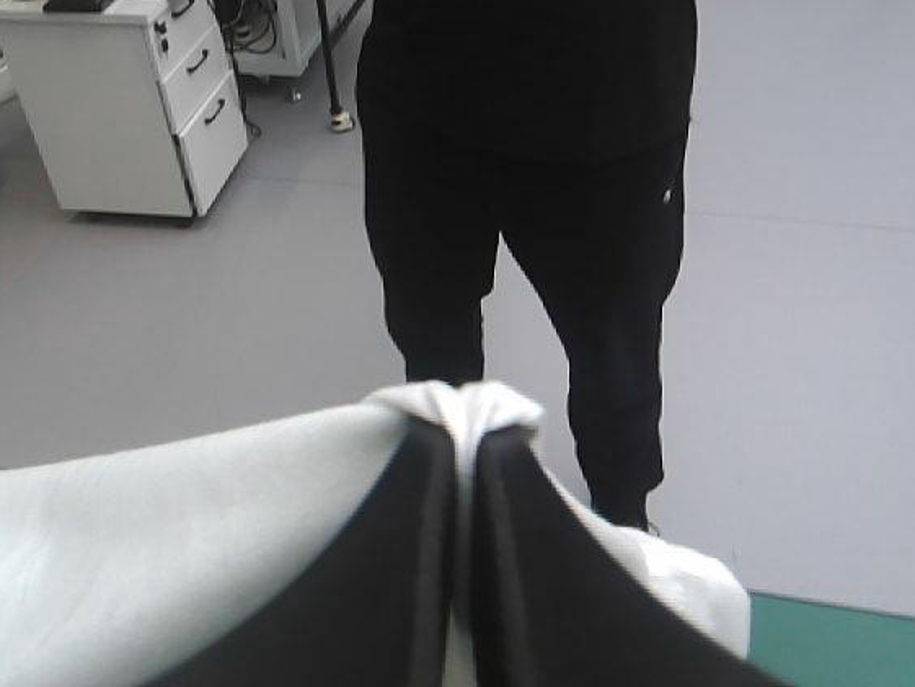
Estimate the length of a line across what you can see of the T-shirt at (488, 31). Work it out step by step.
Actual size ≈ 32.6 cm
Edge pixels: (369, 31), (695, 31)
Size in the image = 695 - 369 = 326 px
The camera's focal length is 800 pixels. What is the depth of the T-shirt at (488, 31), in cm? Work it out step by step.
Depth = focal length · actual size / size in the image = 800 · 32.6 / 326 = 80.0 cm
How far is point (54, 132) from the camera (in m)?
2.10
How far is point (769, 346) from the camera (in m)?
1.73
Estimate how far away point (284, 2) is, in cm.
254.6
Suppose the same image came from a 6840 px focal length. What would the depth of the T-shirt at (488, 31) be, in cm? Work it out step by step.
Depth = focal length · actual size / size in the image = 6840 · 32.6 / 326 = 684.0 cm
